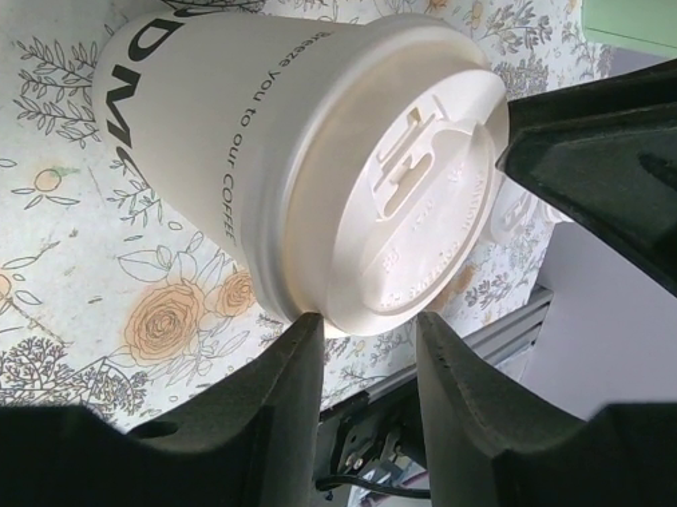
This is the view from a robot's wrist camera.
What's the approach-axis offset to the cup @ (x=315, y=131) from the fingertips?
18 millimeters forward.

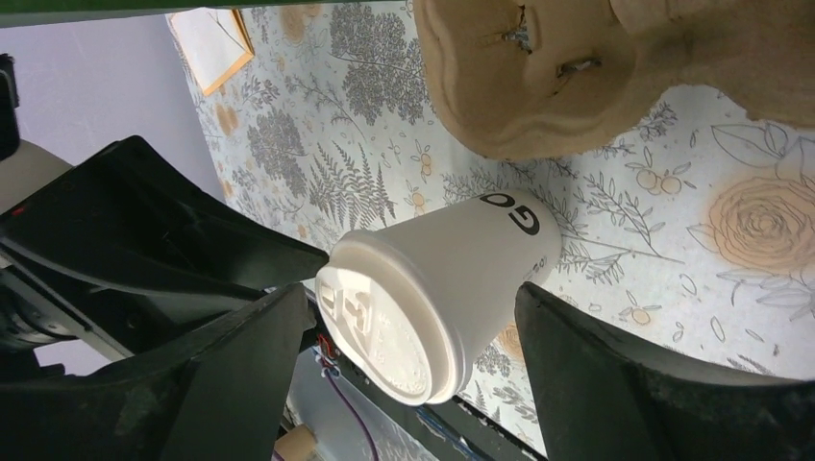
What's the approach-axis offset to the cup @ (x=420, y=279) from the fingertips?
12 millimeters forward.

